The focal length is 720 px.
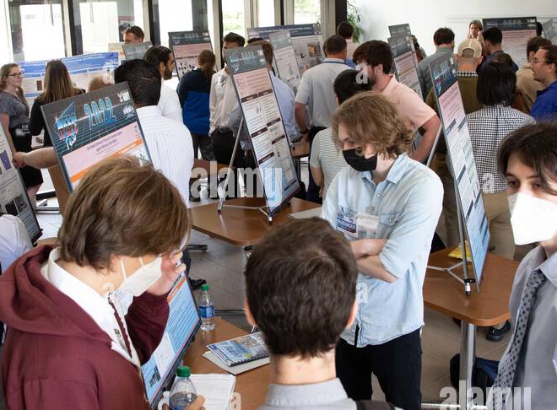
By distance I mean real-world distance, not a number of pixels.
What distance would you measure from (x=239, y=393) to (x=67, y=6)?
10.8 meters

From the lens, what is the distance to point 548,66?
598cm

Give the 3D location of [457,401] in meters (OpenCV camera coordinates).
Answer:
(0.97, 1.07, 3.98)

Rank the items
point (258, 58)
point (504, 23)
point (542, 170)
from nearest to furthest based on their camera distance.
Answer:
point (542, 170)
point (258, 58)
point (504, 23)

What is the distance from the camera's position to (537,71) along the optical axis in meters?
6.28

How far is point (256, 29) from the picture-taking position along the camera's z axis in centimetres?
1073

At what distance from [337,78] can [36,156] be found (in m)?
2.08

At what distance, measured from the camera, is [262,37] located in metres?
10.3

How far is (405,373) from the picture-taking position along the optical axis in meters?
2.86

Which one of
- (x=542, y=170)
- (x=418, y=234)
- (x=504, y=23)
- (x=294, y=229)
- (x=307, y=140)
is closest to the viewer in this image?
(x=294, y=229)

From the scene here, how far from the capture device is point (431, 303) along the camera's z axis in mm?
3382

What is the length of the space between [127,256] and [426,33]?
52.4 feet

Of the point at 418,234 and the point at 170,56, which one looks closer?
the point at 418,234

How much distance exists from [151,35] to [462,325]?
34.9 feet

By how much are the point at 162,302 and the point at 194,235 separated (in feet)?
17.3

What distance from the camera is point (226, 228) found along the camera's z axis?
457 cm

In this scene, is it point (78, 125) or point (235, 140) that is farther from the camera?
point (235, 140)

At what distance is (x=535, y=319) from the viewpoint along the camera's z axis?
1934 millimetres

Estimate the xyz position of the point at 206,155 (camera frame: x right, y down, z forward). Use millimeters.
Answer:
(-863, -584, 8576)

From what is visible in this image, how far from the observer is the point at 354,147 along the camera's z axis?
9.28 ft

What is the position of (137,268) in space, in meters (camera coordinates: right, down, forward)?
(-0.33, 0.15, 1.66)

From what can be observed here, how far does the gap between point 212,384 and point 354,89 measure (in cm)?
301

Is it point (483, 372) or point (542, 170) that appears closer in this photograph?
point (542, 170)
